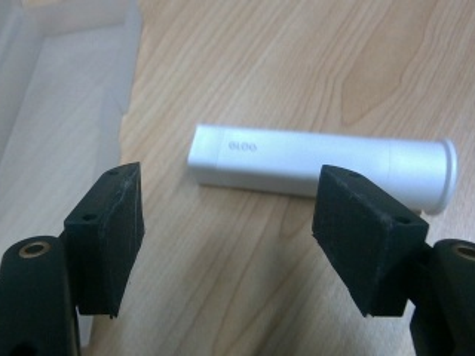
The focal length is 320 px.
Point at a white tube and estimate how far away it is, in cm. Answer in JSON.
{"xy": [250, 159], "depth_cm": 12.0}
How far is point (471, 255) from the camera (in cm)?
6.4
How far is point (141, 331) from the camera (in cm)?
12.0
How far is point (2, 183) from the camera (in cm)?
16.3
